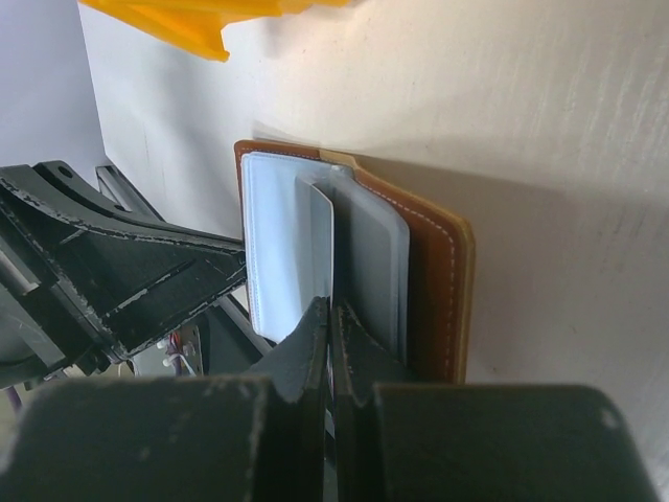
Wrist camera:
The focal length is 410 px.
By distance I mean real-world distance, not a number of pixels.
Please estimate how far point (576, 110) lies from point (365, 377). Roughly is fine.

7cm

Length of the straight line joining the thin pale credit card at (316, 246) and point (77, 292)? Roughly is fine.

11cm

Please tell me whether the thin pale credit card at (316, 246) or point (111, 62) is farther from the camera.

point (111, 62)

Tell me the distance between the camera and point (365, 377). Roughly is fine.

8cm

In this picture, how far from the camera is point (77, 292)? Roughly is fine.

18cm

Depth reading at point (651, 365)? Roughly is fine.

8cm

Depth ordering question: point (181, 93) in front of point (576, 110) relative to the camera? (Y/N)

N

